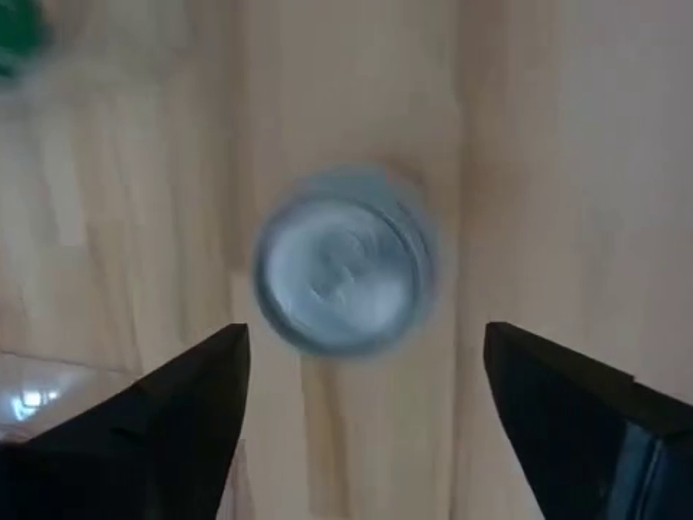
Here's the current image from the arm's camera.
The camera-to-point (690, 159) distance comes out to 232 millimeters.
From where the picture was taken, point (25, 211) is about 294 millimeters away.
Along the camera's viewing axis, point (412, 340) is 276 millimeters out.
